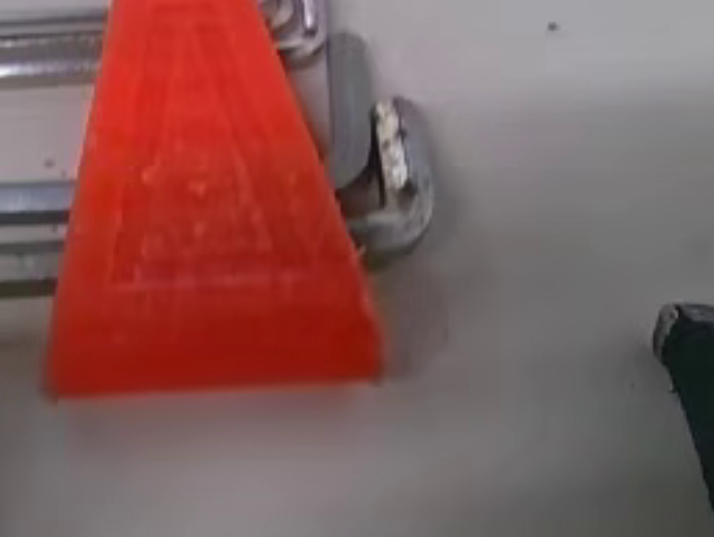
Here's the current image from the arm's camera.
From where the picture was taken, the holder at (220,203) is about 9.2 centimetres away.
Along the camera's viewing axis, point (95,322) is 8.5 centimetres out.
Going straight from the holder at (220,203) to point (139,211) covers 0.7 centimetres.
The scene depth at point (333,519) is 10.0 centimetres.
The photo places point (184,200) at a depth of 9.1 centimetres.
